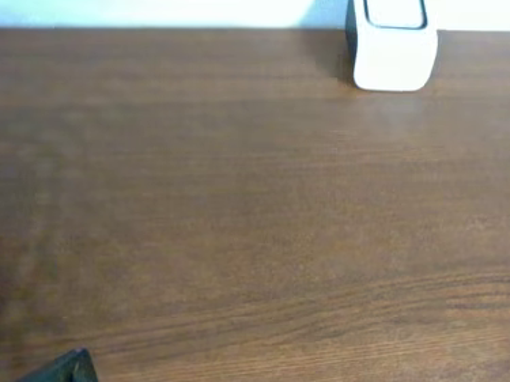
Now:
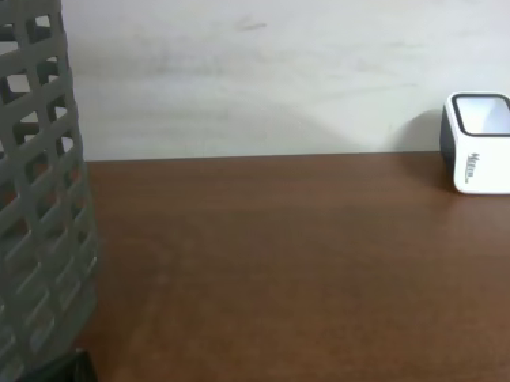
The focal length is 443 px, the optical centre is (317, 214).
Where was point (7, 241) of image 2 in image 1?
out of view
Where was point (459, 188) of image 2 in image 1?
[358, 85]
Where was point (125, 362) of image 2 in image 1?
[15, 295]
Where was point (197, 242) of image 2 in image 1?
[79, 149]
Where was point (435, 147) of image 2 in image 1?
[341, 26]
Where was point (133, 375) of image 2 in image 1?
[26, 310]
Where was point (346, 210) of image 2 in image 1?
[242, 106]
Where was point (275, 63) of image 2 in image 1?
out of view
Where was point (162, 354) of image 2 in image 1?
[53, 285]
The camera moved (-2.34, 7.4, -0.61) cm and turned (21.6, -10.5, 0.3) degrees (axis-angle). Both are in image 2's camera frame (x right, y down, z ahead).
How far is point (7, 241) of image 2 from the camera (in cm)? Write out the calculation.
Same point in image 1: out of view, so can't triangulate
Estimated depth ≈ 23.2 cm
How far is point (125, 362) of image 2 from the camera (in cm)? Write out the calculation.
Same point in image 1: (15, 295)
Lens distortion: small
With the camera's turn undone = (15, 295) rotated by (-21.6, 10.5, -0.3) degrees = (89, 472)
Disparity in y = 472 − 362 = 110 px
Pixels from centre = 472 − 214 = 258 px
Depth = (focal length × move down − pixels from centre × move ahead) / disparity = (443 × 7.4 − 258 × (-0.61)) / 110 = (3278.2 − (-157.38)) / 110 = 3435.58 / 110 = 31.2 cm
